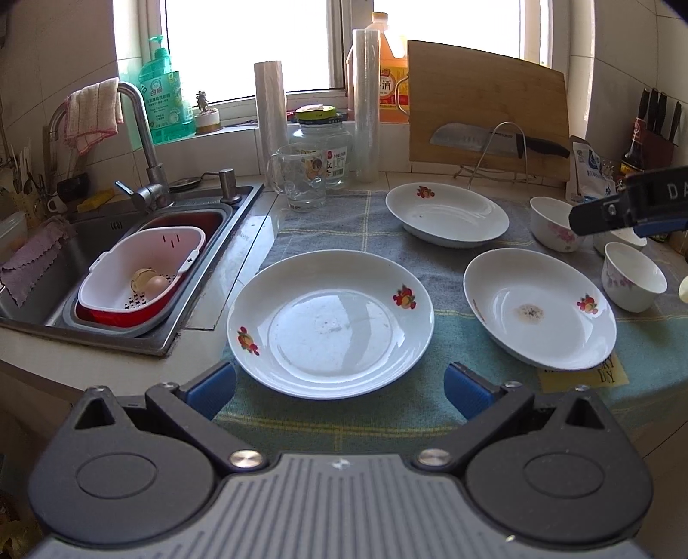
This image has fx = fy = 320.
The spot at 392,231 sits 44 cm from the camera.
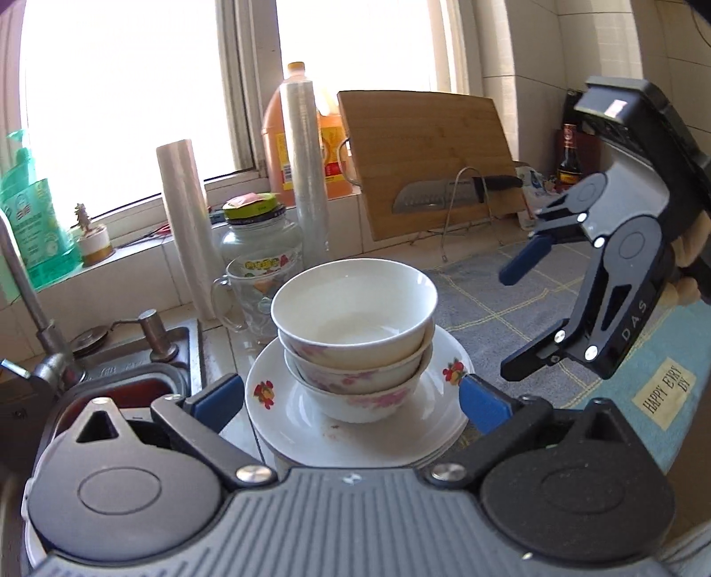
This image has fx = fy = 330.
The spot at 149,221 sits 52 cm from the camera.
